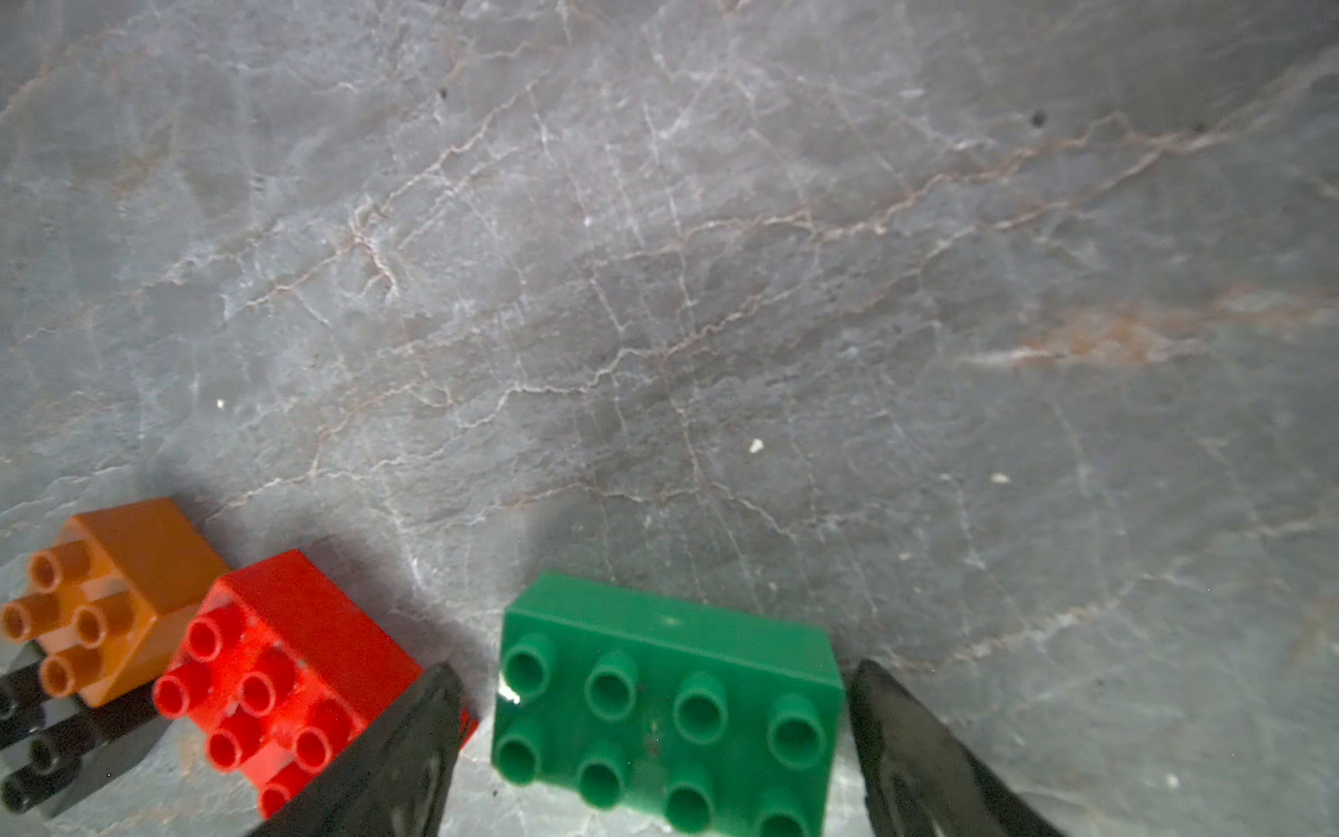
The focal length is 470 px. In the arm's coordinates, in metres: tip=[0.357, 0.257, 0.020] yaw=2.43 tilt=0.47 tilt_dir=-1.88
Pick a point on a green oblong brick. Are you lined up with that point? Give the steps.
Green oblong brick: pixel (667, 711)
Where the gripper would land: (658, 684)
Error right in the image ≈ 0.004 m
Error up in the image ≈ 0.002 m
Image right, in the arm's axes = (cos(yaw), sin(yaw)) = (cos(2.43), sin(2.43)) = (-0.757, 0.653)
Image up, in the arm's axes = (-sin(yaw), cos(yaw)) = (-0.653, -0.757)
Move = error right × image right + error up × image up = 0.004 × (-0.757, 0.653) + 0.002 × (-0.653, -0.757) = (-0.004, 0.001) m
New position = tip + move = (0.357, 0.257) + (-0.004, 0.001) = (0.353, 0.258) m
Length of the move = √((-0.004)² + 0.001²) = 0.004 m
Lined up (within 0.02 m)? 0.004 < 0.02, so yes
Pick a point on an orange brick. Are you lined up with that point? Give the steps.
Orange brick: pixel (121, 581)
Where the gripper would land: (658, 684)
Error right in the image ≈ -0.124 m
Error up in the image ≈ 0.014 m
Image right, in the arm's axes = (cos(yaw), sin(yaw)) = (cos(2.43), sin(2.43)) = (-0.757, 0.653)
Image up, in the arm's axes = (-sin(yaw), cos(yaw)) = (-0.653, -0.757)
Move = error right × image right + error up × image up = -0.124 × (-0.757, 0.653) + 0.014 × (-0.653, -0.757) = (0.085, -0.092) m
New position = tip + move = (0.357, 0.257) + (0.085, -0.092) = (0.442, 0.165) m
Length of the move = √(0.085² + (-0.092)²) = 0.125 m
Lined up (within 0.02 m)? 0.125 ≥ 0.02, so no
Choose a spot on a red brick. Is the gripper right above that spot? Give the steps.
Red brick: pixel (276, 688)
Where the gripper would land: (658, 684)
Error right in the image ≈ -0.079 m
Error up in the image ≈ -0.003 m
Image right, in the arm's axes = (cos(yaw), sin(yaw)) = (cos(2.43), sin(2.43)) = (-0.757, 0.653)
Image up, in the arm's axes = (-sin(yaw), cos(yaw)) = (-0.653, -0.757)
Move = error right × image right + error up × image up = -0.079 × (-0.757, 0.653) + (-0.003) × (-0.653, -0.757) = (0.062, -0.049) m
New position = tip + move = (0.357, 0.257) + (0.062, -0.049) = (0.419, 0.208) m
Length of the move = √(0.062² + (-0.049)²) = 0.079 m
Lined up (within 0.02 m)? 0.079 ≥ 0.02, so no
